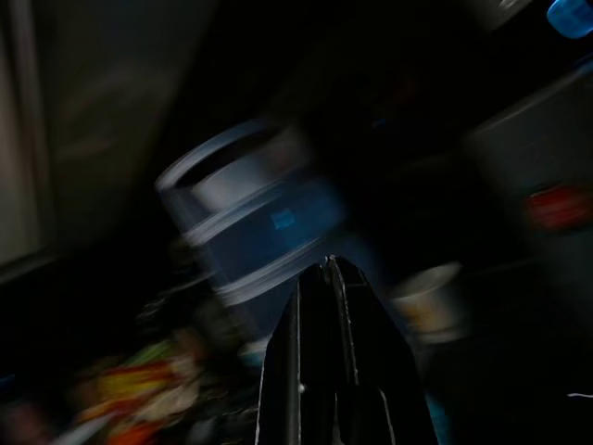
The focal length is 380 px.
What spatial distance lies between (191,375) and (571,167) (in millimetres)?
858

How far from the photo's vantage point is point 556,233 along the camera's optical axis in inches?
11.93

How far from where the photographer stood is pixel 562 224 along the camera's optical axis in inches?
11.71

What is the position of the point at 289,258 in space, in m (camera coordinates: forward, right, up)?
(0.564, -0.010, -0.061)

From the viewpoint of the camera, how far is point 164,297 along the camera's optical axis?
84.2 centimetres

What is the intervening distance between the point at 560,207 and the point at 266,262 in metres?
0.386

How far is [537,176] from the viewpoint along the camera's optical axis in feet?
0.979

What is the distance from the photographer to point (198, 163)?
1.864ft

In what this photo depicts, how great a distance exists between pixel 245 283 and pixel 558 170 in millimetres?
427

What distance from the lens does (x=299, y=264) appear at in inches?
22.35

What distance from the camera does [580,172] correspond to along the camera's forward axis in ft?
0.923

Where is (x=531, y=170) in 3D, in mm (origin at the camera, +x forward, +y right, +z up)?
(299, 191, 39)

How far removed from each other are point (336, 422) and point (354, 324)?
19mm

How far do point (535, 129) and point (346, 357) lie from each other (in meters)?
0.296

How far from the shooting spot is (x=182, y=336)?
86.0 centimetres

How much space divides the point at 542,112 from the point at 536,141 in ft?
0.072

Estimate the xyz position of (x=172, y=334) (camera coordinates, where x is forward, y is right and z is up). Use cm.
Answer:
(84.3, -28.0, -26.4)

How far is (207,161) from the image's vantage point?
57.1 cm
